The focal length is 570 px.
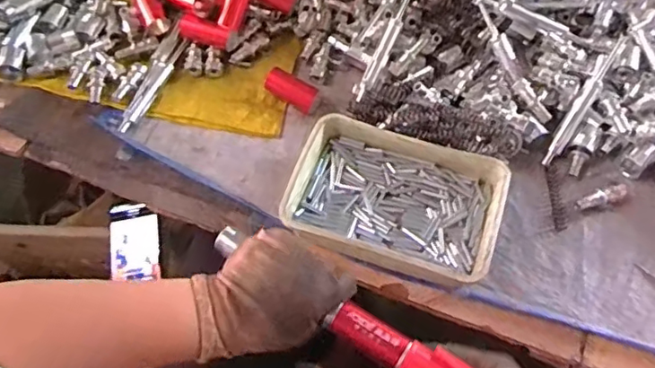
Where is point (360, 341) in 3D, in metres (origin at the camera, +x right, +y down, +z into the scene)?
(0.026, 0.126, 0.454)

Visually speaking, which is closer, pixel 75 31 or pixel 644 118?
pixel 644 118

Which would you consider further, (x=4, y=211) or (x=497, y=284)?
(x=4, y=211)

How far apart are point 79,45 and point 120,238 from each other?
309 mm

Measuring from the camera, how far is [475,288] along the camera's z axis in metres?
0.54

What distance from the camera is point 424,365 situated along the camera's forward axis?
0.44 metres

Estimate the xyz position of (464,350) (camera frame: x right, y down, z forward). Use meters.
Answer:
(0.111, 0.135, 0.464)

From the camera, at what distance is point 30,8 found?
27.99 inches

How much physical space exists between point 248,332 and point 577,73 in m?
0.46

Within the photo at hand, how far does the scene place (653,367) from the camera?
1.692ft

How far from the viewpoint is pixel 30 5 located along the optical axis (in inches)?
27.97

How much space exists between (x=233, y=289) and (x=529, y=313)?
0.28 m

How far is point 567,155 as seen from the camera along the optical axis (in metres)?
0.61

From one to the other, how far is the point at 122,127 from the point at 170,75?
0.09 meters

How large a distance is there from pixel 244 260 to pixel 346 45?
0.34 m

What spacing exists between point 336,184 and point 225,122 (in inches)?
6.04

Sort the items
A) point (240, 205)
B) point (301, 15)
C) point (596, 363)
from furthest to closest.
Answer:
point (301, 15), point (240, 205), point (596, 363)

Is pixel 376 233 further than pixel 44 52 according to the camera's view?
No

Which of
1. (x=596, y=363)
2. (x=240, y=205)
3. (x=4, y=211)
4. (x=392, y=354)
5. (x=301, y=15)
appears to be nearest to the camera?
(x=392, y=354)

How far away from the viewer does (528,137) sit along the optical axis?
60.4cm

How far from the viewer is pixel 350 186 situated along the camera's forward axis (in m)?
0.60

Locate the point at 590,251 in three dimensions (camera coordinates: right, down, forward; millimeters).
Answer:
(263, 68, 568)

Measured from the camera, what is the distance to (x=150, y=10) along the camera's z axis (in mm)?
695
